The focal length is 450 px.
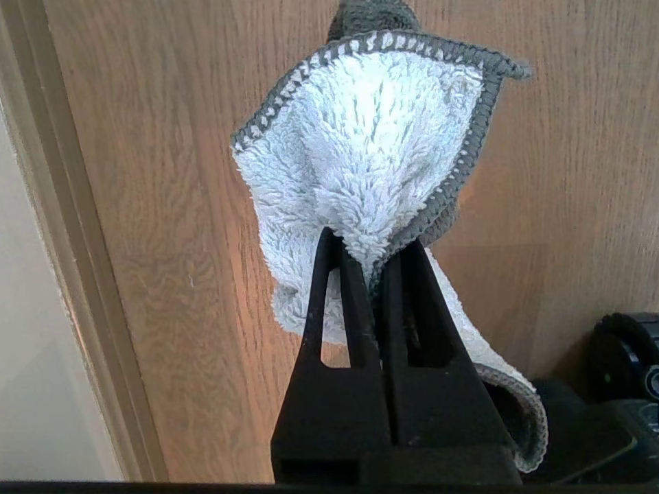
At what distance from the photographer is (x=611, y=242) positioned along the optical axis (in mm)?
508

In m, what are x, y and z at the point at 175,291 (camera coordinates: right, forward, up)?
(-0.182, 0.527, -0.053)

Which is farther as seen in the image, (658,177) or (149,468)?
(149,468)

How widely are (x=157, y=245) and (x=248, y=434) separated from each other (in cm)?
30.6

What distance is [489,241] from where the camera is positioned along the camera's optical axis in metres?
0.509

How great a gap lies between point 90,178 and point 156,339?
0.682ft

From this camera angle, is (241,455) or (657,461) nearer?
(657,461)

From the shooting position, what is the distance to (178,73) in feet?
1.417

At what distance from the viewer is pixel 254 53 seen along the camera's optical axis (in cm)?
42.7

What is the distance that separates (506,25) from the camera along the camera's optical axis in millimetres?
419

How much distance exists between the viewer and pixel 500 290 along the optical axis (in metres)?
0.534

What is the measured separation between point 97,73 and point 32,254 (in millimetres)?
182

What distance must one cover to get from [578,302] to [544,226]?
11.6cm

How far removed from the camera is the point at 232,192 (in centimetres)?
48.2

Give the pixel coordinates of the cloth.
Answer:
(362,144)

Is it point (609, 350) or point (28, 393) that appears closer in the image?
point (28, 393)

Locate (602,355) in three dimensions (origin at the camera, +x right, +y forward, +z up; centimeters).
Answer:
(32.0, 51.9, -12.7)

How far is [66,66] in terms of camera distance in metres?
0.423
